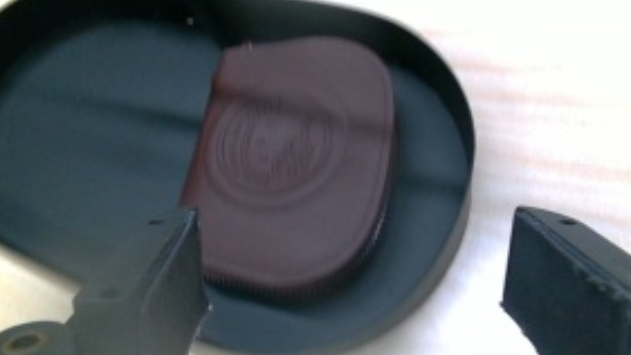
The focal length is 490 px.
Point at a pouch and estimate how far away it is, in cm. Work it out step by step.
Location: (295, 165)
Opposite edges: (262, 293), (322, 39)
Apparent size = √((322 - 262)² + (293 - 39)²) = 261 px
Physical size ≈ 10.8 cm
Depth = focal length × physical size / apparent size = 490 × 10.8 / 261 = 20.3 cm
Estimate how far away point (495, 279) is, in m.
0.181
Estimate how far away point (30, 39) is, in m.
0.300
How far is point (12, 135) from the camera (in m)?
0.283
